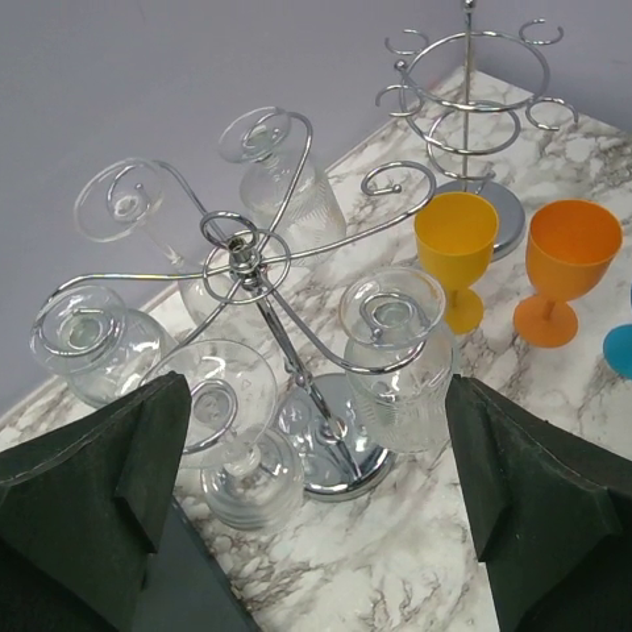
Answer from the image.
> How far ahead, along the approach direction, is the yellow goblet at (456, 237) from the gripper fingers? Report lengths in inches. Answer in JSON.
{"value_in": 13.6}
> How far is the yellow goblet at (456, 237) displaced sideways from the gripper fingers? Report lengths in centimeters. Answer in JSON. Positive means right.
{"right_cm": 13.2}
